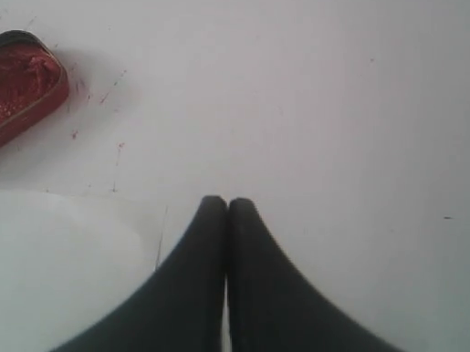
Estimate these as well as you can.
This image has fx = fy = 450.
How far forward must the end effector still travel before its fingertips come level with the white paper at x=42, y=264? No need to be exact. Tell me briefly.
Approximately 15 cm.

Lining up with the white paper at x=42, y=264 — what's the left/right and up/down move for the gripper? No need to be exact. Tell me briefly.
You'd go 13 cm to the left and 13 cm down.

